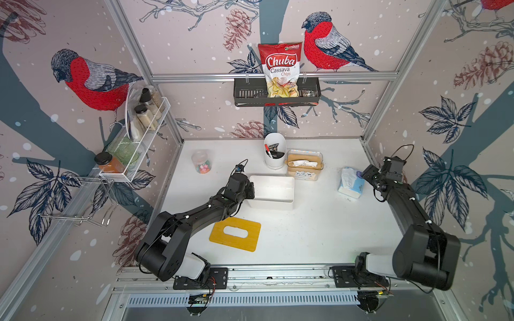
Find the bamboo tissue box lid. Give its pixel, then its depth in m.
(317, 158), 1.031 m
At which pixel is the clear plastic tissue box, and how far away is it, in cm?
(301, 165), 94.9 cm
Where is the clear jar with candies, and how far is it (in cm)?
(203, 164), 106.6 cm
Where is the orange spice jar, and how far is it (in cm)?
(110, 164), 61.1 cm
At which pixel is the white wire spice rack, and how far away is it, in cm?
(146, 110), 77.0 cm
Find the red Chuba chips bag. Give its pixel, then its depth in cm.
(281, 64), 81.8 cm
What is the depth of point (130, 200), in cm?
83.7
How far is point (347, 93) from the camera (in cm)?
106.8
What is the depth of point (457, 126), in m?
0.682
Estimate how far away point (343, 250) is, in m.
0.818
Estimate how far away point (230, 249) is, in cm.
82.2
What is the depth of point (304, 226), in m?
0.879
